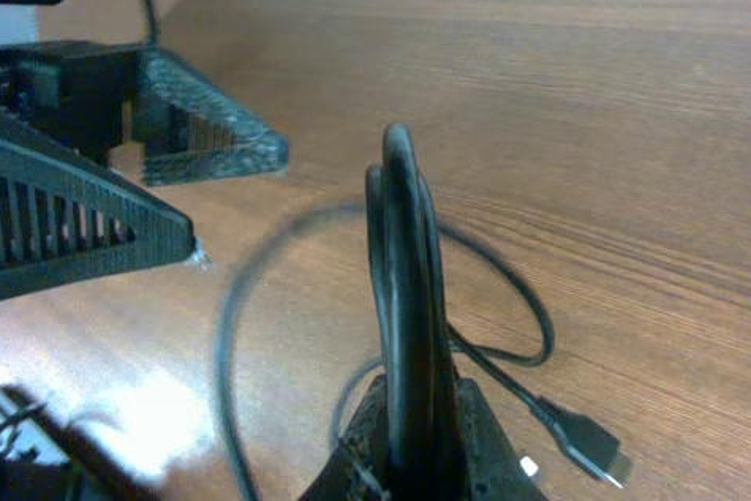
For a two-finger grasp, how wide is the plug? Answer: 0.029m.
